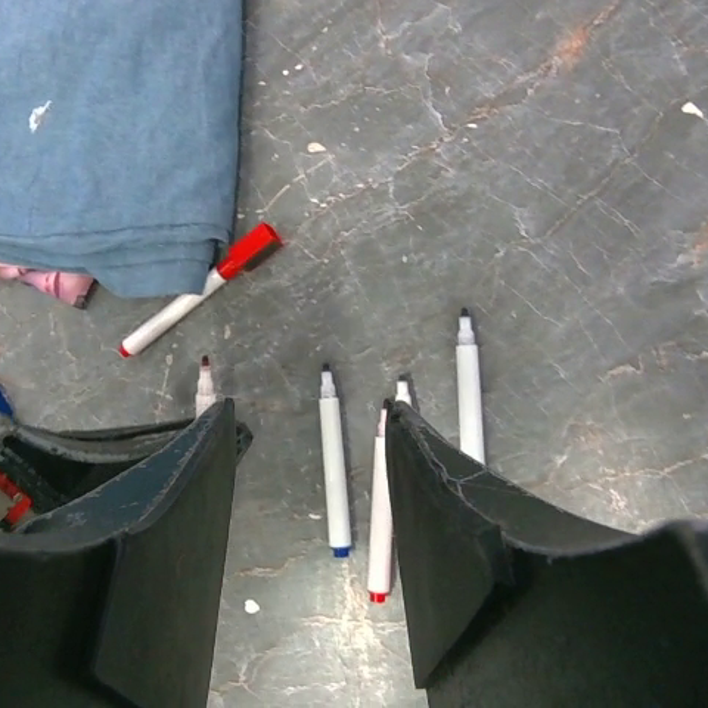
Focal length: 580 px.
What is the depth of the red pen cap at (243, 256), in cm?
28.6
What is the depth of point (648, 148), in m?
0.232
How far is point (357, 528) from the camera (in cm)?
26.0
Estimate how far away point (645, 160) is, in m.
0.232
